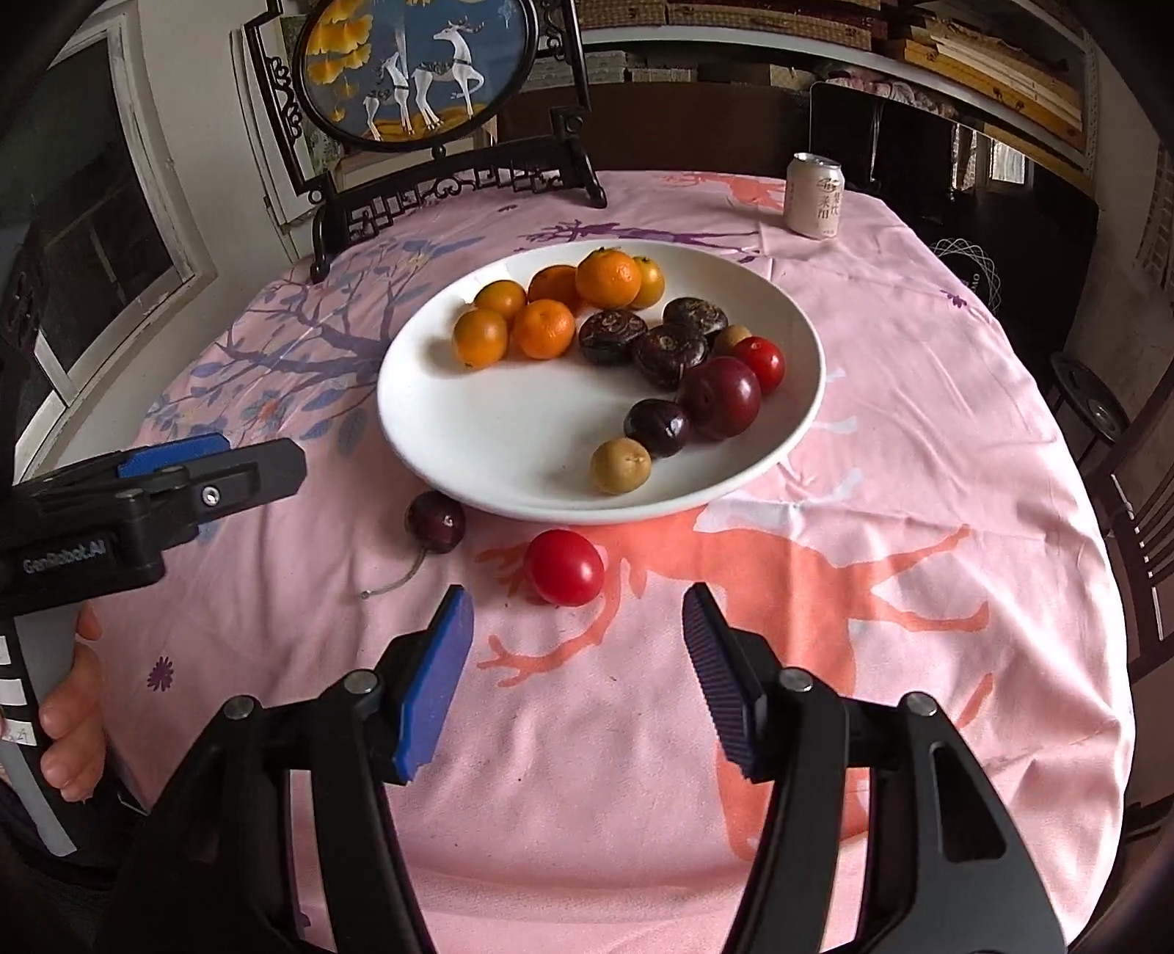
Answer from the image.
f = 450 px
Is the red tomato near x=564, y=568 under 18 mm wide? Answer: nope
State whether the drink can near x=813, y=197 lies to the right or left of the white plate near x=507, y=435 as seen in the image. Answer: right
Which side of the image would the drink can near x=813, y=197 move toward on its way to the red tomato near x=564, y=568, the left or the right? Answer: left
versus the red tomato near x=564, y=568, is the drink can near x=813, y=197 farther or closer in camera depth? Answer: farther
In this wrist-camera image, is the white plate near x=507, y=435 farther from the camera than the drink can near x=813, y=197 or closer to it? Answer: closer
